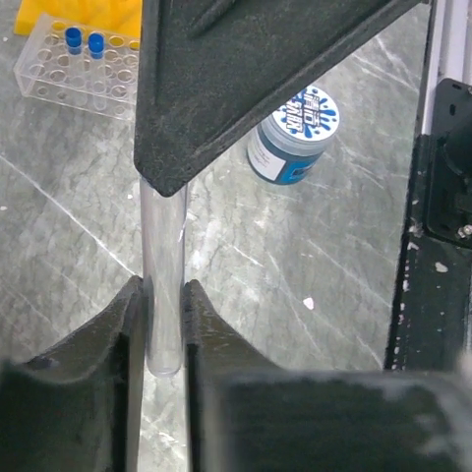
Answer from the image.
**Question:** The tiny blue-capped vial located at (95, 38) left of the jaws? (Y/N)
**Answer:** Y

**Question:** Compared with the tiny blue-capped vial, is the blue-lidded jar on the right or the left in the picture?
**Answer:** right

**Question:** If someone slid the tiny blue-capped vial over to the blue-lidded jar, would it travel up or down in the frame?
**Answer:** down

